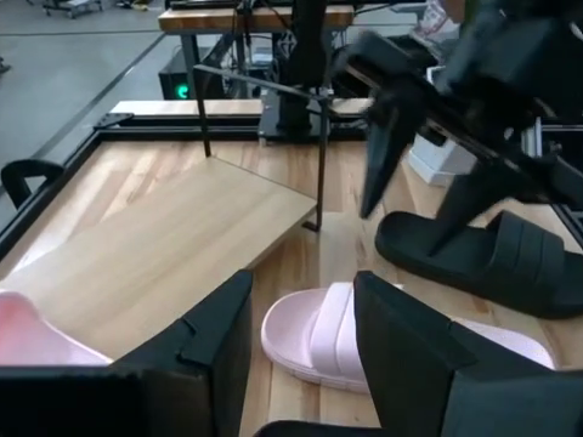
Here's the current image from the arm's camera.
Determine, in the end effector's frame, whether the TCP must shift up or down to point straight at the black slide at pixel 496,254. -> down
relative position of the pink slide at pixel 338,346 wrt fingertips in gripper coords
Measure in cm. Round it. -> 4 right, 16 down, 18 forward
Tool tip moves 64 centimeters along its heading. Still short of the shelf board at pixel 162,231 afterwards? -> no
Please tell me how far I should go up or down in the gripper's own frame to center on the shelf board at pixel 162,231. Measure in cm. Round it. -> 12 down
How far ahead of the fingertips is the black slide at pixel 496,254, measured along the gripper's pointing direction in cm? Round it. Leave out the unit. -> 27
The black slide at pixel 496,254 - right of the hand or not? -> yes
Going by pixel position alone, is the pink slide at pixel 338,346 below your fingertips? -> yes
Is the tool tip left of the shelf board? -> no
